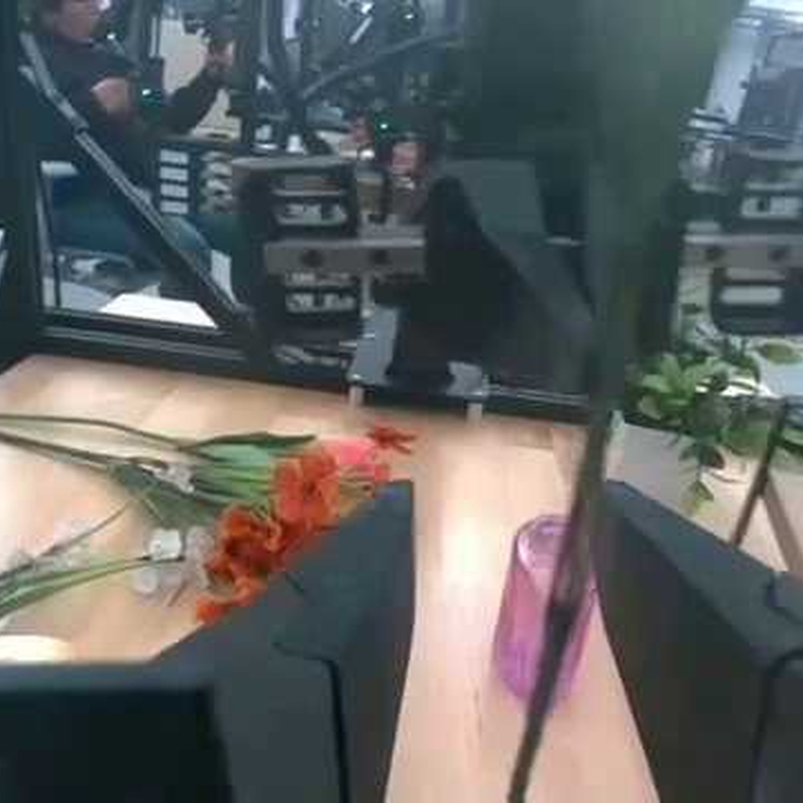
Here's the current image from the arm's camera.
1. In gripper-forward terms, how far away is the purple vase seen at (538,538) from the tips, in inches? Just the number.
8.8
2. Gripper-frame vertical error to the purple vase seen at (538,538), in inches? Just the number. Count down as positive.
5.5
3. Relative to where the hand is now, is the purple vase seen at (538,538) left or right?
right
